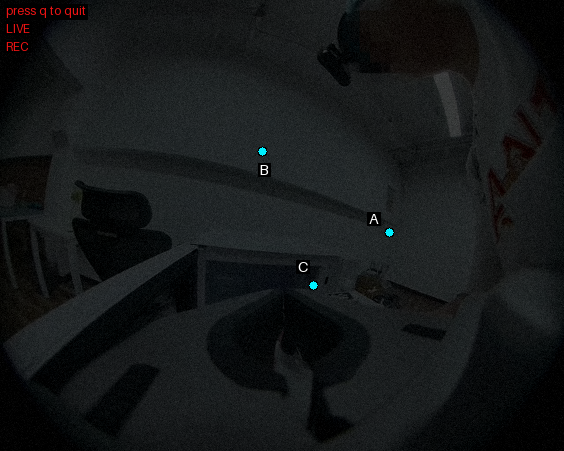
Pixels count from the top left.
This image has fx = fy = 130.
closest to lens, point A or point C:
Point C
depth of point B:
3.9 ft
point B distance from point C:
4.1 ft
